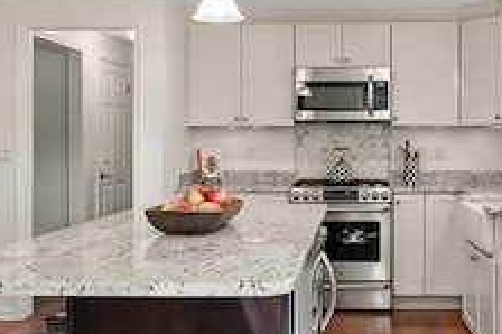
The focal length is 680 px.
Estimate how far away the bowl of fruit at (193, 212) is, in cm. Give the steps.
Endpoints: (160, 232), (235, 195)
Actual size ≈ 28.4 cm
Size in the image = √((235 - 160)² + (232 - 195)²) = 84 px
Distance = focal length × actual size / size in the image = 680 × 28.4 / 84 = 229.9 cm
